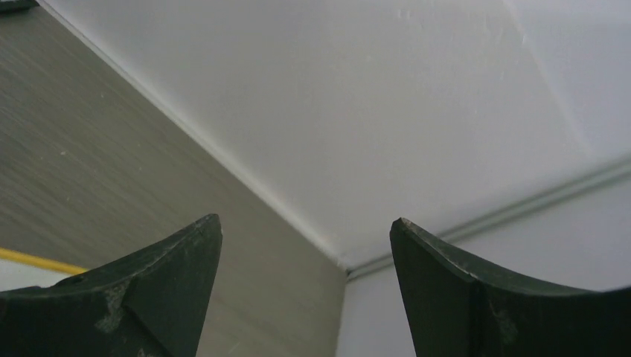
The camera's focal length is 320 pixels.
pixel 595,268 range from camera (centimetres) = 49
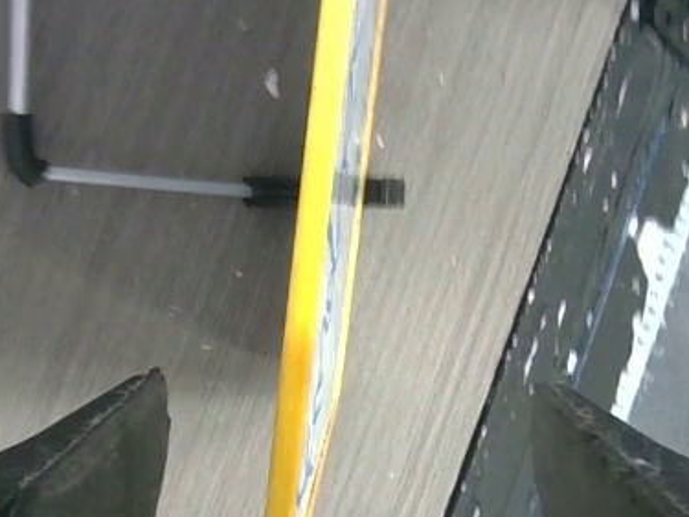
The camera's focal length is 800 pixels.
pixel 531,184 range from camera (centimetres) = 45
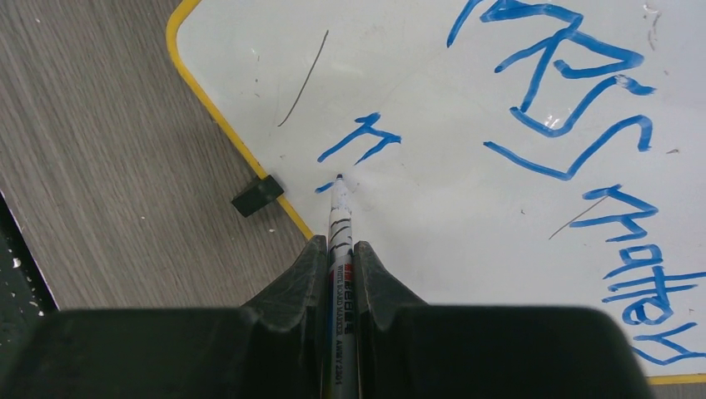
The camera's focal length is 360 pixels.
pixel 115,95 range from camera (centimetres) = 20
